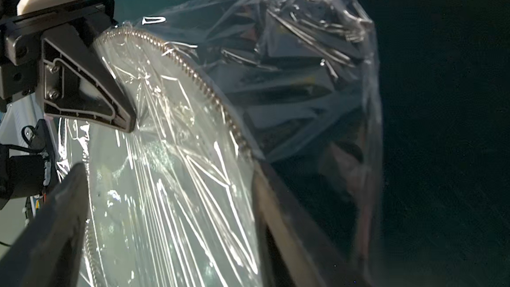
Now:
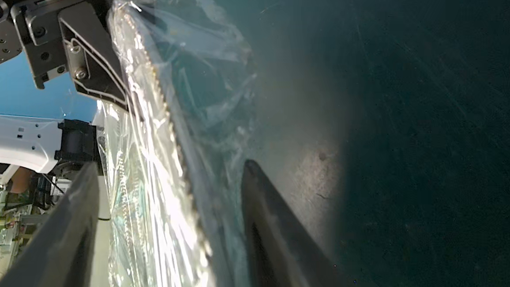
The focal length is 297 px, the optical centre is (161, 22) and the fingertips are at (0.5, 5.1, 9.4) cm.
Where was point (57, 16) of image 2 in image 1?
[40, 36]
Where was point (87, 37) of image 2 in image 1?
[75, 57]
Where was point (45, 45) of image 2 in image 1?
[22, 66]
